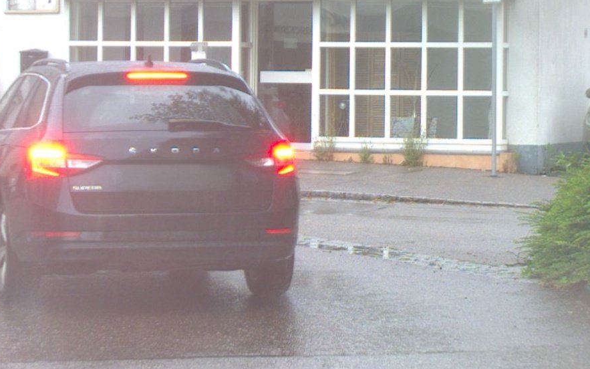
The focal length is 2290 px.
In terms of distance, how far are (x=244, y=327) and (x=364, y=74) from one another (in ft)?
81.6

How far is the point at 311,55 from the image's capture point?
37893mm

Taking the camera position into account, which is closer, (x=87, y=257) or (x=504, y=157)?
(x=87, y=257)

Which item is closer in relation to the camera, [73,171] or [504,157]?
[73,171]

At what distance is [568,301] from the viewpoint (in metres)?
13.9

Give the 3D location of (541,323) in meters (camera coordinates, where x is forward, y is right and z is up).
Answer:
(12.83, 1.38, -0.77)

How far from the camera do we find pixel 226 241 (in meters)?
13.0

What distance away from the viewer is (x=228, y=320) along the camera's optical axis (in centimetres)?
1300

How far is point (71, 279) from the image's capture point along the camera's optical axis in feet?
44.7

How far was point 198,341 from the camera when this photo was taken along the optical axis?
12798 millimetres

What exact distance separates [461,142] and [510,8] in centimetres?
209

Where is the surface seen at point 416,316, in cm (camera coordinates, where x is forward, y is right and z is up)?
(1328, 70, -76)

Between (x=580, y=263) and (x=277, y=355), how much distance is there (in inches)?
126

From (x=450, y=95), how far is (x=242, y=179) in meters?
19.2

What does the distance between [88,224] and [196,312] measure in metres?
0.80

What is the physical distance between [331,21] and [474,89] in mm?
2278

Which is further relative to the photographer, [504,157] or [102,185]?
[504,157]

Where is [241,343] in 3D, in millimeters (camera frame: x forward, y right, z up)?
(12811, -296, -879)

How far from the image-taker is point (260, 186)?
42.6 ft

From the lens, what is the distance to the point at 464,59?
32.5m

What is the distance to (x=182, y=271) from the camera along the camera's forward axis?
1300 cm
